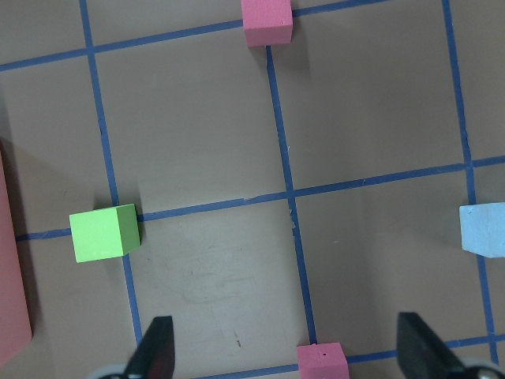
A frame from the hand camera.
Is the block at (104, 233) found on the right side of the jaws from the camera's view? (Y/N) N.
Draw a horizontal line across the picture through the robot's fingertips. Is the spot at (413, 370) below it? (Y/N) Y.
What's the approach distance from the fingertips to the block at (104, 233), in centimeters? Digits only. 28.7
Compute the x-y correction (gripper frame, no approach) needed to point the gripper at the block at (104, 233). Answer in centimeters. left 19.9, then down 2.7
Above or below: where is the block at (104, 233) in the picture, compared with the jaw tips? Above.
